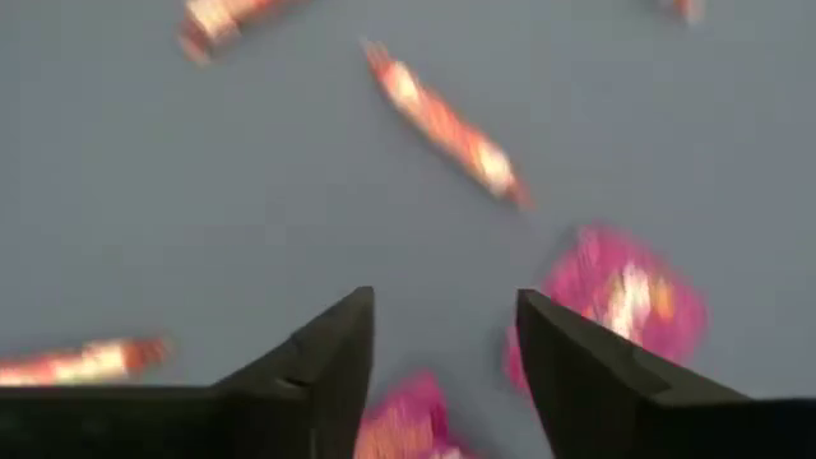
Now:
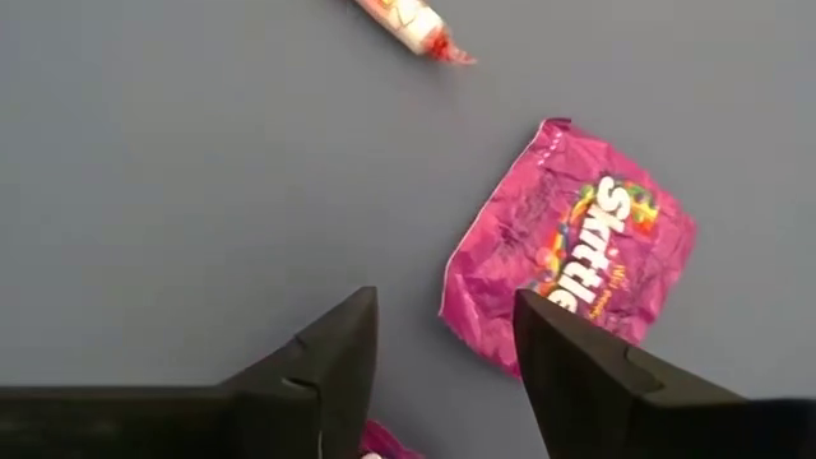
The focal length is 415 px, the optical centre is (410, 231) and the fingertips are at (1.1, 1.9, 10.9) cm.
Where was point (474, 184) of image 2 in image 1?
[528, 270]
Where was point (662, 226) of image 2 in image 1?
[677, 308]
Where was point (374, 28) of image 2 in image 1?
[463, 175]
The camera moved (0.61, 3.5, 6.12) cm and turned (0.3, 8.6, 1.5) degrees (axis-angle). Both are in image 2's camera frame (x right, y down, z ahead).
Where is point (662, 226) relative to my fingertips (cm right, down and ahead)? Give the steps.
Match in image 1: (677, 308)
Lens distortion: small
Corrected for the turn = (677, 308) rotated by (-0.3, -8.6, -1.5) degrees = (598, 298)
Shift in y = 298 - 226 = 72 px
Pixels from centre = 298 - 231 = 67 px
Depth = (focal length * move down - pixels from centre * move ahead) / shift = (415 * 3.5 - 67 * 6.12) / 72 = (1452.5 - 410.04) / 72 = 1042.46 / 72 = 14.5 cm
Right of the camera = (x - centre x) * depth / focal length = (662 - 410) * 14.5 / 415 = 8.8 cm
Down from the camera = (y - centre y) * depth / focal length = (226 - 231) * 14.5 / 415 = -0.2 cm
From the fingertips = (right, down, depth) - fingertips = (8.8, -0.2, 14.5) - (1.1, 1.9, 10.9) = (7.7, -2.1, 3.6) cm
Would closing now pinch that exact spot? no
